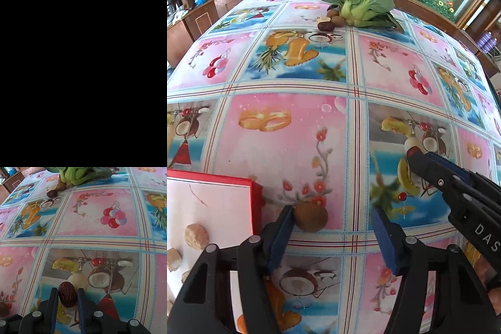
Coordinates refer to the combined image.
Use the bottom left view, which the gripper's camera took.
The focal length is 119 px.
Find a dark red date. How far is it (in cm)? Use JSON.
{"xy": [67, 296], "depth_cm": 11.1}
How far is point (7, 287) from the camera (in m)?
0.17
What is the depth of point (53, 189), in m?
0.23
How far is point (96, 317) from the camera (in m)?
0.07
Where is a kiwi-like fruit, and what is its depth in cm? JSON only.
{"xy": [61, 186], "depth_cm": 23.1}
